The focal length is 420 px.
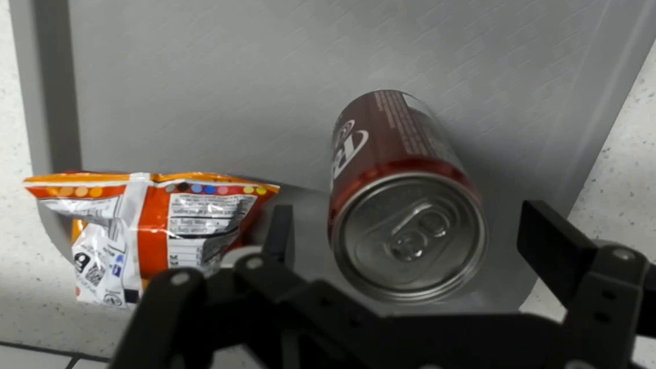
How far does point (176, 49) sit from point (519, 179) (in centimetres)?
20.6

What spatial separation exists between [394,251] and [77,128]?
20.1 cm

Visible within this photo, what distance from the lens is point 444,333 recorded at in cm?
8.8

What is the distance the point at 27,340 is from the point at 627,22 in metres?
0.440

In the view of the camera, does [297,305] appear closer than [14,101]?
Yes

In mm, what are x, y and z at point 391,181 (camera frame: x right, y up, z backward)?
(21, 1, -136)

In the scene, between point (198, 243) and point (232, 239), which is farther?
point (232, 239)

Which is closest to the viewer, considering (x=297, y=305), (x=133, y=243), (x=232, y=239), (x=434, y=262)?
(x=297, y=305)

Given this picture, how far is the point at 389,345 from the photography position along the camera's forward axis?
0.252 feet

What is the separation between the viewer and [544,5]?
0.204m

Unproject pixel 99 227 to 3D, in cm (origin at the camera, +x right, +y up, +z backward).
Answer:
(-11.8, -2.2, -21.9)

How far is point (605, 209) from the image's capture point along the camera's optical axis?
25.8 centimetres

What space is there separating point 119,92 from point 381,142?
160mm

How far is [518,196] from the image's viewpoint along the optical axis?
0.827 feet

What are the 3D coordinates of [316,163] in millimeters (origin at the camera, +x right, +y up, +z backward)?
(-7, 12, -248)

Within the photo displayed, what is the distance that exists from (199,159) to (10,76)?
11.3 cm

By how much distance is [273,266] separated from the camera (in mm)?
111

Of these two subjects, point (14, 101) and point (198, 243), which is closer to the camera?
point (198, 243)

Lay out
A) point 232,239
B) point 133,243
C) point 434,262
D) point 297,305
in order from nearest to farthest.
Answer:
point 297,305 → point 434,262 → point 133,243 → point 232,239

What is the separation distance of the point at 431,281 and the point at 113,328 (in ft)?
0.877

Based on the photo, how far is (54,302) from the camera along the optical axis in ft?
1.008

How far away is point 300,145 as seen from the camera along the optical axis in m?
0.243

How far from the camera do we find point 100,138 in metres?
0.245
